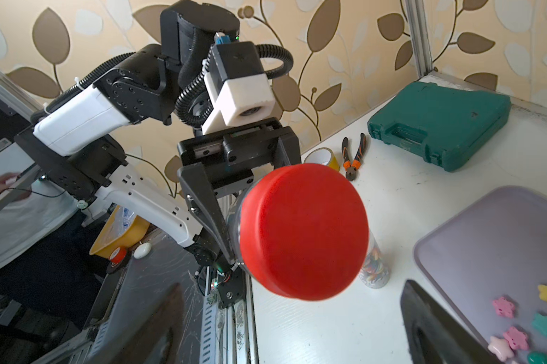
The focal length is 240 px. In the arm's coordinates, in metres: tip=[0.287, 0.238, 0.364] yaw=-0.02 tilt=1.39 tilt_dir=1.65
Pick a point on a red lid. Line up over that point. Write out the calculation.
Red lid: at (303, 231)
Spot straight below the gripper: below the image
Gap right in the image ≈ 0.009 m
Gap up in the image ≈ 0.025 m
Image right, in the arm's axes = (cos(yaw), sin(yaw)) = (cos(-0.02), sin(-0.02)) = (1.000, -0.020)
Image up, in the arm's axes = (-sin(yaw), cos(yaw)) = (0.020, 1.000)
Move = gap right * image right + gap up * image up = 0.009 * (1.000, -0.020) + 0.025 * (0.020, 1.000) = (0.009, 0.025) m
Target = tip + move = (0.287, 0.238) + (0.009, 0.025) = (0.296, 0.263) m
Distance to move = sqrt(0.009^2 + 0.025^2) = 0.027 m
Lined up already (within 0.02 m)? 0.027 >= 0.02, so no
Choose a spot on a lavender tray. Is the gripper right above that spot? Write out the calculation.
Lavender tray: at (514, 241)
Spot straight below the gripper: below the image
Gap right in the image ≈ 0.206 m
Gap up in the image ≈ 0.171 m
Image right, in the arm's axes = (cos(yaw), sin(yaw)) = (cos(-0.02), sin(-0.02)) = (1.000, -0.020)
Image up, in the arm's axes = (-sin(yaw), cos(yaw)) = (0.020, 1.000)
Move = gap right * image right + gap up * image up = 0.206 * (1.000, -0.020) + 0.171 * (0.020, 1.000) = (0.209, 0.167) m
Target = tip + move = (0.287, 0.238) + (0.209, 0.167) = (0.496, 0.405) m
Distance to move = sqrt(0.209^2 + 0.167^2) = 0.268 m
Lined up (within 0.02 m)? 0.268 >= 0.02, so no
